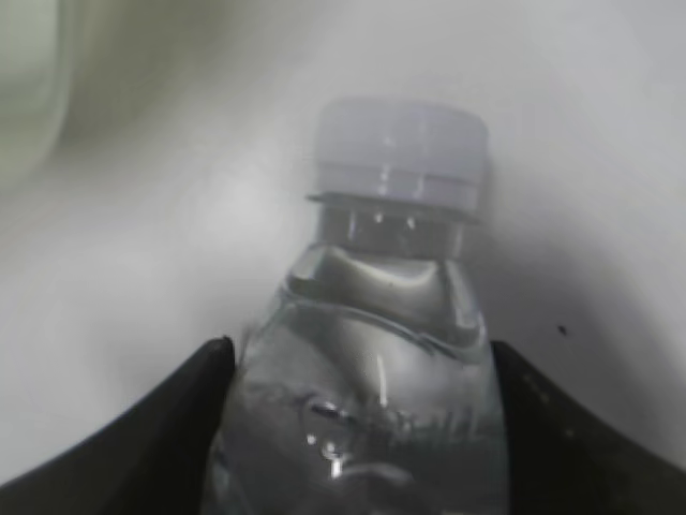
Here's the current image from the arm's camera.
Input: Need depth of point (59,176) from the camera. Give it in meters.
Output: Maybe 0.135 m.
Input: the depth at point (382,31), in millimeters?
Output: About 127 mm.
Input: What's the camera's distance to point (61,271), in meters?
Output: Close to 0.137 m.
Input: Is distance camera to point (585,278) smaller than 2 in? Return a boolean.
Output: False
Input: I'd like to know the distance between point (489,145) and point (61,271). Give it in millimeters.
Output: Around 112 mm.
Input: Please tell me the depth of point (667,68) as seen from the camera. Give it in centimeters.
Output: Estimated at 12.3 cm.
